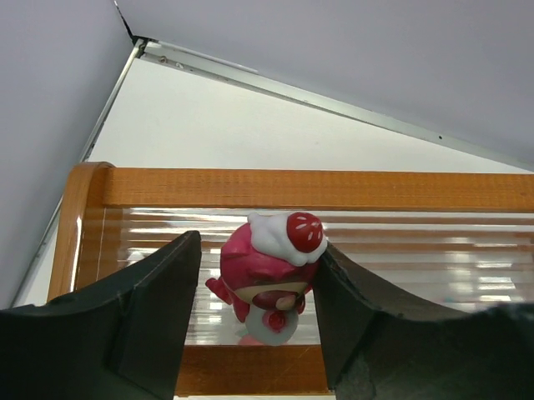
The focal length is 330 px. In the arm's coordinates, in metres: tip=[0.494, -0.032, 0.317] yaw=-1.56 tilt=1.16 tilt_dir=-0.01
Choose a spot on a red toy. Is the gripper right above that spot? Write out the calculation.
Red toy: at (267, 267)
Going straight down, the gripper lands at: (254, 241)
Gap right in the image ≈ 0.005 m
Gap up in the image ≈ -0.015 m
Image right, in the arm's axes = (cos(yaw), sin(yaw)) = (cos(-1.56), sin(-1.56)) = (0.011, -1.000)
Image up, in the arm's axes = (-sin(yaw), cos(yaw)) = (1.000, 0.011)
Move = gap right · image right + gap up · image up = 0.005 · (0.011, -1.000) + (-0.015) · (1.000, 0.011) = (-0.015, -0.005) m
Target = tip + move = (0.494, -0.032) + (-0.015, -0.005) = (0.479, -0.037) m
Length of the move = √((-0.015)² + (-0.005)²) = 0.016 m
Lined up (within 0.02 m)? 0.016 < 0.02, so yes
